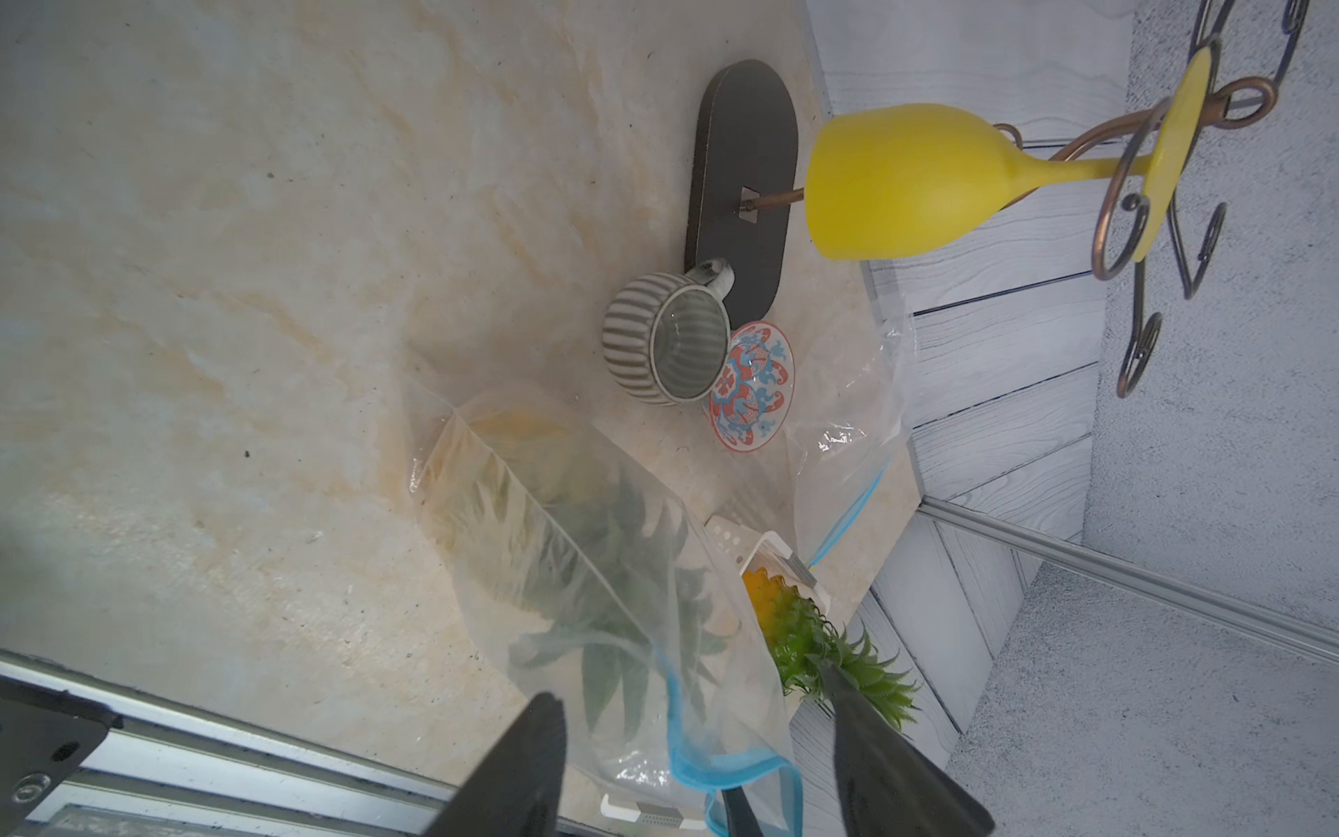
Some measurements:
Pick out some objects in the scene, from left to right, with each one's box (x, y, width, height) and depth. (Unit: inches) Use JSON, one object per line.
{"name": "striped ceramic mug", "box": [602, 259, 132, 146], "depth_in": 14.3}
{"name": "artificial pineapple", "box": [743, 568, 173, 162], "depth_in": 19.5}
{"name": "yellow wine glass", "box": [804, 103, 313, 156], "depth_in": 9.6}

